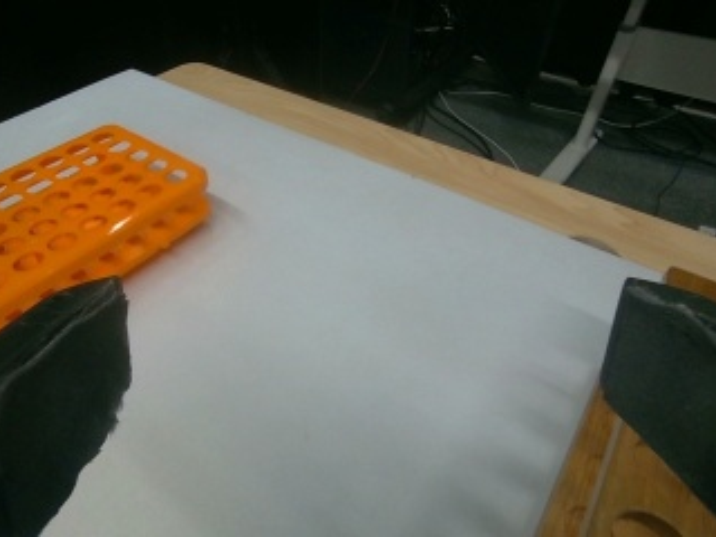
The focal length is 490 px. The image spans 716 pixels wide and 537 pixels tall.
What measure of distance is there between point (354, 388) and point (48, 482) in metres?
0.227

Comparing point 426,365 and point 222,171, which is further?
point 222,171

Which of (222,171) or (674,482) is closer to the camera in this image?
(674,482)

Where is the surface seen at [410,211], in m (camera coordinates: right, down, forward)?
(0.041, -0.046, 0.398)

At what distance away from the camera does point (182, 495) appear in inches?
9.04

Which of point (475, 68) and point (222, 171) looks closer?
point (222, 171)

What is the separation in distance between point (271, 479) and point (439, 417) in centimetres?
9.5

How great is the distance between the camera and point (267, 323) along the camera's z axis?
308 mm

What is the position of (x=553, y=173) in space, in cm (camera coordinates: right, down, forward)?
(59.2, -29.0, 153.6)

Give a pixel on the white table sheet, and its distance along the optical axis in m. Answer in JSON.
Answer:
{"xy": [345, 278], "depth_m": 0.340}

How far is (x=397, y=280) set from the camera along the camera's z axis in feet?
1.120

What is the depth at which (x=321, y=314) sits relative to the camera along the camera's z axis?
12.44 inches

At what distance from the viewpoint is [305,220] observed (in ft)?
1.257

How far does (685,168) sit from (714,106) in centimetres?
35.2

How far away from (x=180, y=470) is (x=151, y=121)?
14.83 inches

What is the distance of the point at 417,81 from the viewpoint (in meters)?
1.746

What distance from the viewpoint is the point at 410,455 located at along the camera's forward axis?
0.829ft

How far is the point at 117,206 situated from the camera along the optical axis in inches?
12.44
